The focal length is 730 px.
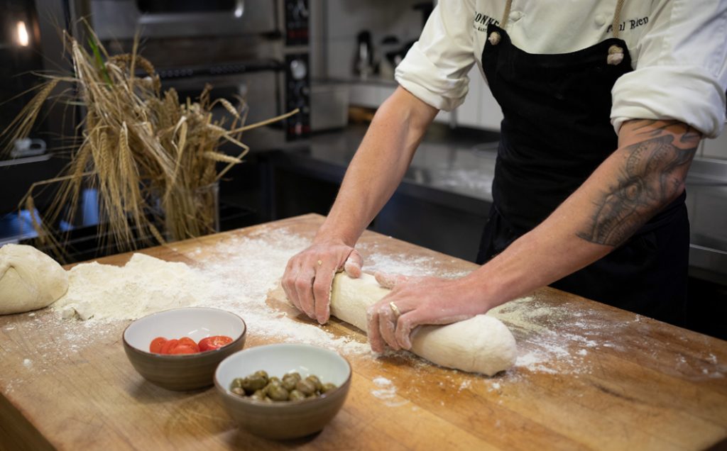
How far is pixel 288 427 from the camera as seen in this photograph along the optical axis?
2.90 feet

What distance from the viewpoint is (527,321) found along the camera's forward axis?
1.27 meters

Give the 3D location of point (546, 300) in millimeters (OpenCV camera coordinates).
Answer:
(346, 142, 1375)

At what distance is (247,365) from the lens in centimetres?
100

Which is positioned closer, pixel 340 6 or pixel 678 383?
pixel 678 383

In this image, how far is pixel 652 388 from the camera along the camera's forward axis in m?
1.04

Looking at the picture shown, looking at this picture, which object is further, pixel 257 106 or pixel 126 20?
pixel 257 106

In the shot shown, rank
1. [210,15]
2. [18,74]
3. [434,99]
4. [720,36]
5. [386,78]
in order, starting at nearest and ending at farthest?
[720,36] < [434,99] < [18,74] < [210,15] < [386,78]

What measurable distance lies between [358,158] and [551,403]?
0.79 meters

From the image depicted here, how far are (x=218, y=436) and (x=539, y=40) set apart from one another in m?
0.99

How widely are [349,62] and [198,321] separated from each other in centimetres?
255

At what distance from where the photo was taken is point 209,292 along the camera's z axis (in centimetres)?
141

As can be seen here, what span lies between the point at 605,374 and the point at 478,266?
491mm

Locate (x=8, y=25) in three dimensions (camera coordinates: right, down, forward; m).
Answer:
(-1.00, -0.56, 2.04)

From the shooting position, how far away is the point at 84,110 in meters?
2.22

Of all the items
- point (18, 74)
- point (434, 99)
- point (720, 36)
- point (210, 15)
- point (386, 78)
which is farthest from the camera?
point (386, 78)

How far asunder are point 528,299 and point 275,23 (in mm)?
1743

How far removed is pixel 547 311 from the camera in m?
1.32

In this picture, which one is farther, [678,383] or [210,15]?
[210,15]

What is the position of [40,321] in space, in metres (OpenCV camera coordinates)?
(-0.58, 0.17, 1.30)

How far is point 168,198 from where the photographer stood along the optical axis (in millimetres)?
1791

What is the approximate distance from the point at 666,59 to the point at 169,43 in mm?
1758

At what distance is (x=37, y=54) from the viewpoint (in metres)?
2.10
